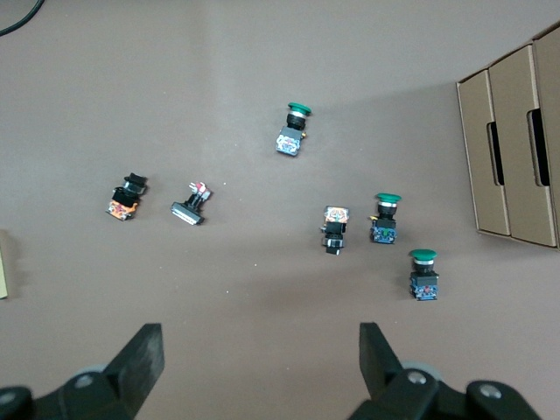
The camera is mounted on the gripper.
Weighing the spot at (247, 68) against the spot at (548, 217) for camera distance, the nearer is the spot at (548, 217).
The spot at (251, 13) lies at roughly 21 inches from the camera.
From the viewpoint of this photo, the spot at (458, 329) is 22 inches away.
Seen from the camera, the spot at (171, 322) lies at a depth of 23 inches.
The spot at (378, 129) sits 21 inches from the camera.
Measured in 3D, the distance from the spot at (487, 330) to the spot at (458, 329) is 2 inches.
